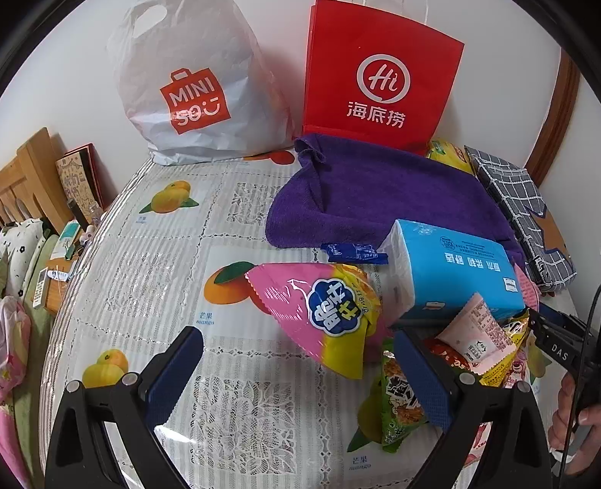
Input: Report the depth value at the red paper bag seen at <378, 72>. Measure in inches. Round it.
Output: ~10 inches
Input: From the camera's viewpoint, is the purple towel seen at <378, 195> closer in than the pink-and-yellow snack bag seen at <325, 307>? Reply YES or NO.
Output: NO
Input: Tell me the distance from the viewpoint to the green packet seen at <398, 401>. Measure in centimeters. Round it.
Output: ~12 centimeters
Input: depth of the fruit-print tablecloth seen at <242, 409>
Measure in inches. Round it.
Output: ~5 inches
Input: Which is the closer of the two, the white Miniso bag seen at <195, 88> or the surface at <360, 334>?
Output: the surface at <360, 334>
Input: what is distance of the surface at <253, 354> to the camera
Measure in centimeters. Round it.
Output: ~17 centimeters
